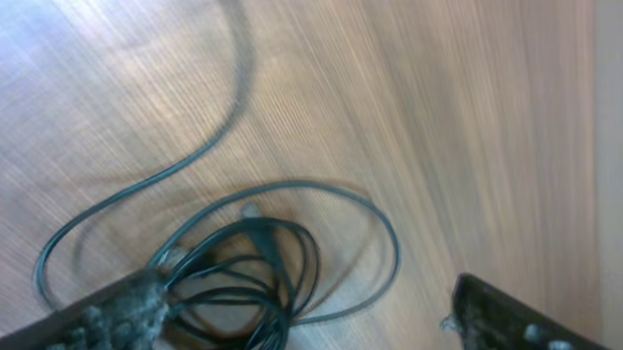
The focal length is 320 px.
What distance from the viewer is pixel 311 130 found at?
214 millimetres

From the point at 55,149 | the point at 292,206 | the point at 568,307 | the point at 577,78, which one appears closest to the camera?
the point at 55,149

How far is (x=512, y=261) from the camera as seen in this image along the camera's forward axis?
36.5 centimetres

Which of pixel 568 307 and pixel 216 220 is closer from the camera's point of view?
pixel 216 220

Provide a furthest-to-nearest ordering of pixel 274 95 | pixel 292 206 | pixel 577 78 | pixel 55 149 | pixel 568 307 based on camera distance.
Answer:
pixel 568 307 > pixel 577 78 > pixel 292 206 > pixel 274 95 > pixel 55 149

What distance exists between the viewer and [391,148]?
247 mm

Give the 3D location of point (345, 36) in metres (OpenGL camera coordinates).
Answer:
(0.022, 0.090, -0.207)

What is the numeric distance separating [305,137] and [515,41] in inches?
8.40

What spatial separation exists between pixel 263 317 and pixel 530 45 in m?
0.326

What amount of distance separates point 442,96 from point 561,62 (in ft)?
0.517

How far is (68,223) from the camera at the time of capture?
6.63 inches

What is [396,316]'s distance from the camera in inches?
11.85

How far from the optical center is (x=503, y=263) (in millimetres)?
358

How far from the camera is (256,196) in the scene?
0.210m

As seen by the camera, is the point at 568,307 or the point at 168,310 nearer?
the point at 168,310

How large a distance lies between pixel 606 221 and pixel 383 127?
15.30 inches

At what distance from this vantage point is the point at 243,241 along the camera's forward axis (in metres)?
0.214

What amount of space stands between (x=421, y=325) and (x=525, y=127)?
0.736ft

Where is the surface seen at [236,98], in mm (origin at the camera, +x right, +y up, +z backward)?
(-44, 45, -188)

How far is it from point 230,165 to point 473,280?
0.149 m

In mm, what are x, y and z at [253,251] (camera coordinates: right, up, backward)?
(-40, -53, -219)

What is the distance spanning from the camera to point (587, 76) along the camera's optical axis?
332 mm
